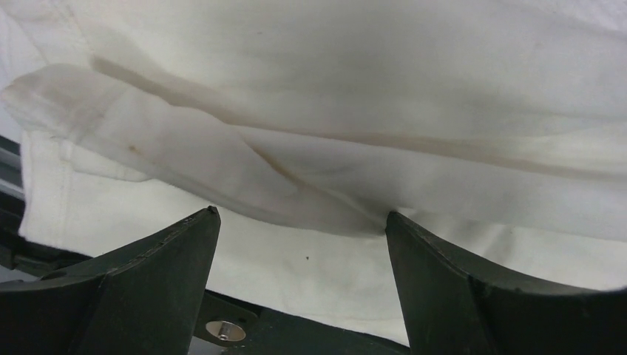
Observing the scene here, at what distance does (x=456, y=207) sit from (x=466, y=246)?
0.103ft

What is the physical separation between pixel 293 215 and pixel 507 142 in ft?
0.319

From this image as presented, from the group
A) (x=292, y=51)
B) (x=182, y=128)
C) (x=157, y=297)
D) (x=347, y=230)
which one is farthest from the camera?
(x=347, y=230)

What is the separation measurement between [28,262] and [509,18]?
300 millimetres

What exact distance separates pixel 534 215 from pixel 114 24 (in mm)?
187

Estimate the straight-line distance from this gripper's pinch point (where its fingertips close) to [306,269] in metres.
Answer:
0.051

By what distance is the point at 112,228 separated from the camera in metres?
0.182

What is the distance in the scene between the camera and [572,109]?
109mm

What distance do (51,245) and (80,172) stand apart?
72 millimetres

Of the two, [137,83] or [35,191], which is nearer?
[137,83]

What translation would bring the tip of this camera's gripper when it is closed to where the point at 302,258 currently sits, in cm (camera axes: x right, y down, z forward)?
(0.0, 2.7, 3.4)

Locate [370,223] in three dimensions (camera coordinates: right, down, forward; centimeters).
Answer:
(2.9, 2.1, 15.7)

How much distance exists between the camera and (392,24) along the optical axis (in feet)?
0.350

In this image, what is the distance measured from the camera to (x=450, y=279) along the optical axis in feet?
0.264

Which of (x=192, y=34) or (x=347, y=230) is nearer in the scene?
(x=192, y=34)

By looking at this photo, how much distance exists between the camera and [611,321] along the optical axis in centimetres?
4.1

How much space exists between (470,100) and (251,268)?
0.145m

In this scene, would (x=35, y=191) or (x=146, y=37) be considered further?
(x=35, y=191)

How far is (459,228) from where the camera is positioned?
15.2 centimetres

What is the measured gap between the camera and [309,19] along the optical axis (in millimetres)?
110

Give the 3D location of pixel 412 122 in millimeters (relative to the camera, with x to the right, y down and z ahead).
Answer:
(41, -24, 128)

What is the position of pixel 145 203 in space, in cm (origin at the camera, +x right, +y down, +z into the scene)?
(-9.1, 1.2, 17.4)

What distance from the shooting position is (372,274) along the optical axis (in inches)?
7.08

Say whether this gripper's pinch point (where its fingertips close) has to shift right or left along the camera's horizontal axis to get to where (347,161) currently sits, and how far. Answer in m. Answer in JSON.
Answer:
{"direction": "right", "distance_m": 0.020}

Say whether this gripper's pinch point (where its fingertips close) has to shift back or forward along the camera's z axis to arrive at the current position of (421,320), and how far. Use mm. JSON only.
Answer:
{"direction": "back", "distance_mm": 47}

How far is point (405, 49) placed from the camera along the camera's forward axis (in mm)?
111

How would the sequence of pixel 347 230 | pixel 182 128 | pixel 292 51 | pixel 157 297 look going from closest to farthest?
pixel 157 297 → pixel 292 51 → pixel 182 128 → pixel 347 230
